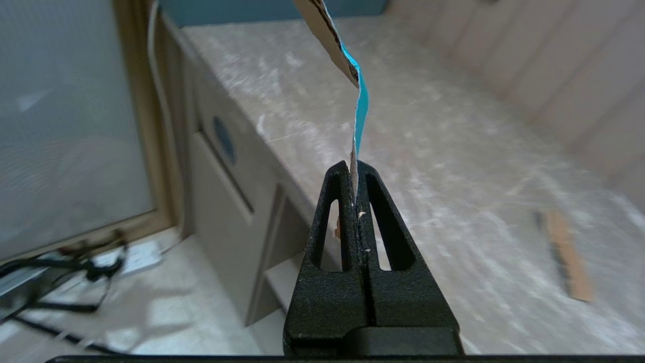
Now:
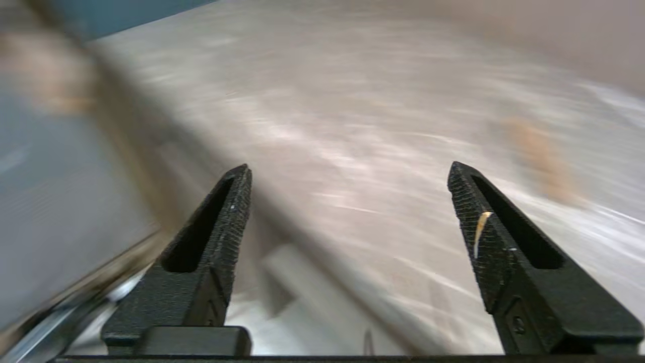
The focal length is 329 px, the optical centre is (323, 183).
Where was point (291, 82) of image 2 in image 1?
[349, 118]
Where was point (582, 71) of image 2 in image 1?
[600, 175]
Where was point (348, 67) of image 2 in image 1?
[400, 117]
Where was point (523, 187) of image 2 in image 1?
[542, 273]
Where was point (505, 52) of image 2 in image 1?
[537, 140]
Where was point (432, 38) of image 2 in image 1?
[476, 109]
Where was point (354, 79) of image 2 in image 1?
[405, 130]
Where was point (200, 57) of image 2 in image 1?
[269, 70]
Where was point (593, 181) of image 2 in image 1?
[602, 282]
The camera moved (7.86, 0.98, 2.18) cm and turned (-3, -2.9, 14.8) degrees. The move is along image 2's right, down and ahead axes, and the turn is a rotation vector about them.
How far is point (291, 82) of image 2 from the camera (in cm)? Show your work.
Same point in image 1: (349, 118)
Lens distortion: small
With the camera's turn undone = (349, 118) rotated by (3, 2.9, -14.8) degrees = (346, 93)
Disparity in x = 346 − 291 = 55 px
Pixels from centre = 346 − 323 = 23 px
Depth = (focal length × move right − pixels from centre × move ahead) ÷ disparity = (329 × 7.86 − 23 × 2.18) ÷ 55 = (2585.94 − 50.14) ÷ 55 = 2535.8 ÷ 55 = 46.1 cm
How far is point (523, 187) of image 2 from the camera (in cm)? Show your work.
Same point in image 1: (542, 273)
Lens distortion: small
With the camera's turn undone = (542, 273) rotated by (3, 2.9, -14.8) degrees = (579, 195)
Disparity in x = 579 − 523 = 56 px
Pixels from centre = 579 − 323 = 256 px
Depth = (focal length × move right − pixels from centre × move ahead) ÷ disparity = (329 × 7.86 − 256 × 2.18) ÷ 56 = (2585.94 − 558.08) ÷ 56 = 2027.86 ÷ 56 = 36.2 cm
